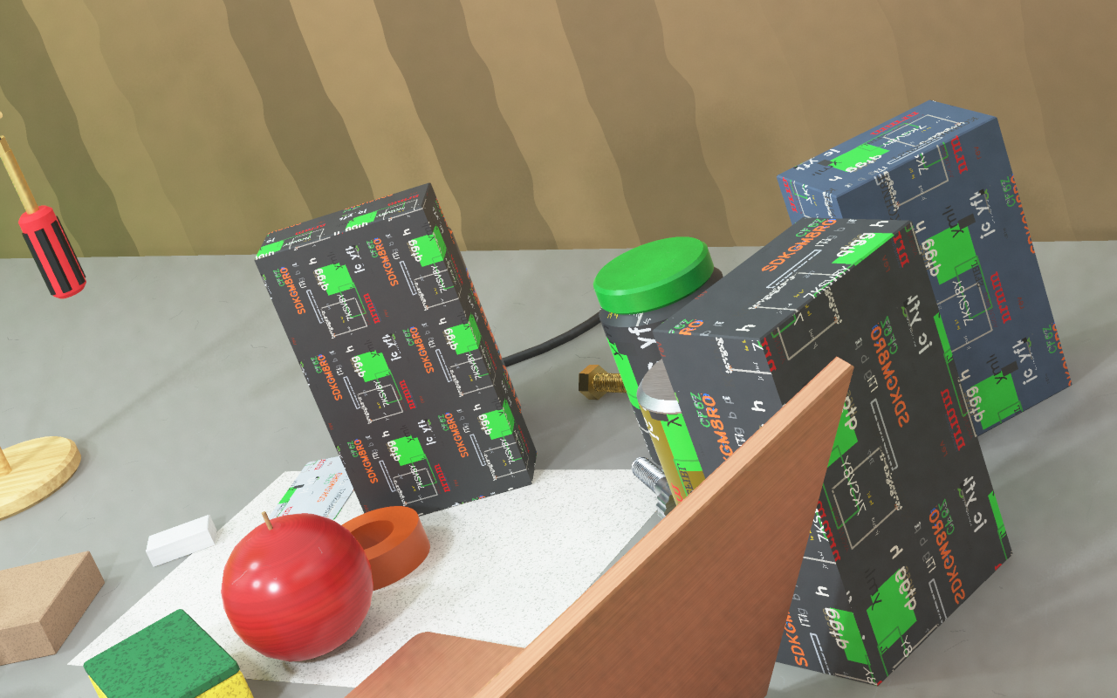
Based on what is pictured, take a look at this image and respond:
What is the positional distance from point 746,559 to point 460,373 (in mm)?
418

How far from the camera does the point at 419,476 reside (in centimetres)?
125.3

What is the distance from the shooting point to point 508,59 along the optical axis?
5.508 feet

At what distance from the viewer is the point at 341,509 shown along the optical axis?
4.301 ft

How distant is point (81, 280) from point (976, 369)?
0.631 m

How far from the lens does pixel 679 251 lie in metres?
1.175

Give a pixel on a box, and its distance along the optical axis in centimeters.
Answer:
[891,447], 94.3 centimeters

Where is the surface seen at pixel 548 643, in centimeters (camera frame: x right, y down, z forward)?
(-0.3, 9.7, 70.7)

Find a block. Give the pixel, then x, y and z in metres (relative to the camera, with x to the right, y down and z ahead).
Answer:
(181, 541), at (-0.232, 0.118, 1.324)

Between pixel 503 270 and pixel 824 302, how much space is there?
70.5 cm

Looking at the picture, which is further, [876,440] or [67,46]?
[67,46]

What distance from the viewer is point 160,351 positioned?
169.9 centimetres

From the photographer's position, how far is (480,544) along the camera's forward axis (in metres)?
1.205

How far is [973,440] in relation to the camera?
3.221 feet

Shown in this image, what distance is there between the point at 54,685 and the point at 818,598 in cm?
50.0

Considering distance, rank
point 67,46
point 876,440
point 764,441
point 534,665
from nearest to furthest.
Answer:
point 534,665
point 764,441
point 876,440
point 67,46

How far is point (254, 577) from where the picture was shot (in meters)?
1.116

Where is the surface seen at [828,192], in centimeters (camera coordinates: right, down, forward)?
(13.3, -7.7, 106.2)
